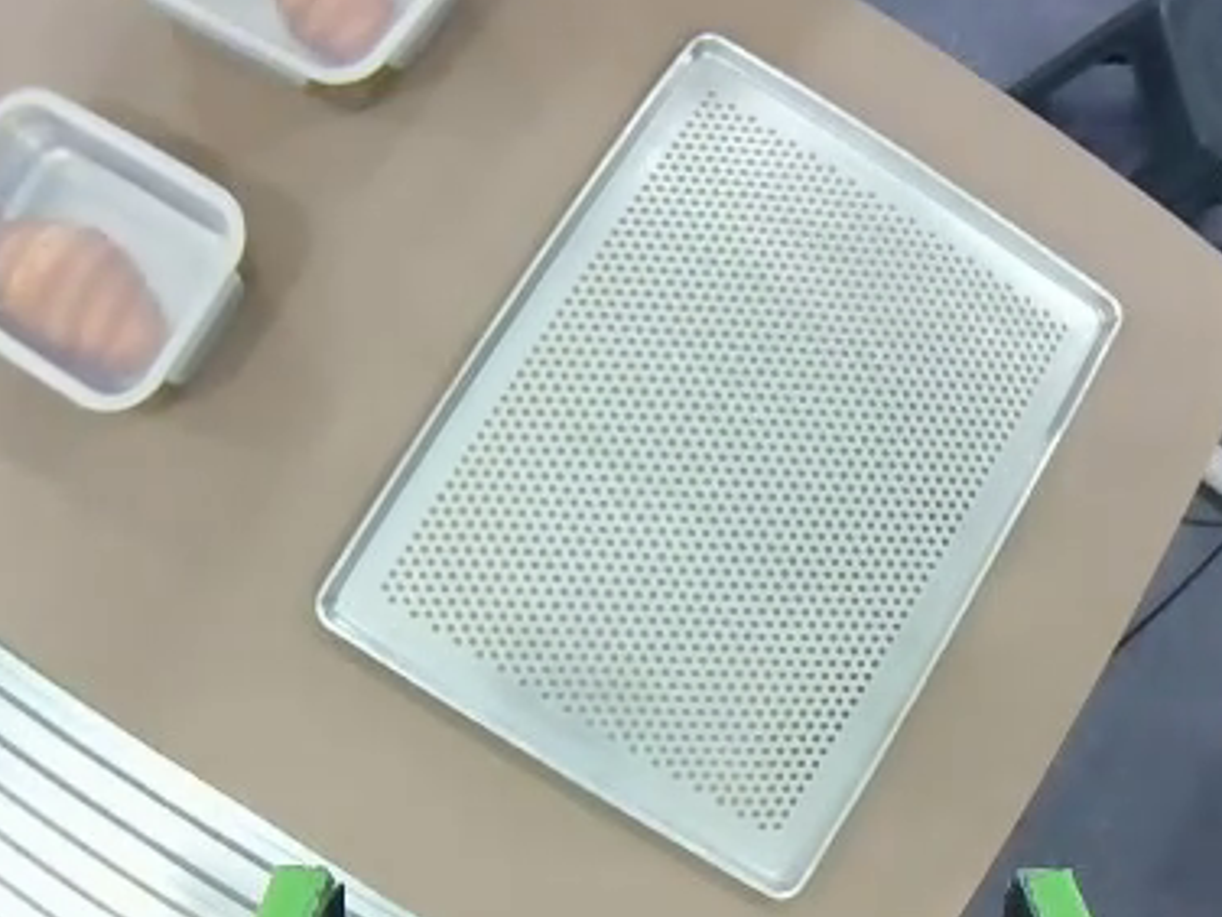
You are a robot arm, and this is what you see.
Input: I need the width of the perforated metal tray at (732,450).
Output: It's about 31.0 cm across.
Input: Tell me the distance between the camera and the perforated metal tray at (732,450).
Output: Its depth is about 64.7 cm.
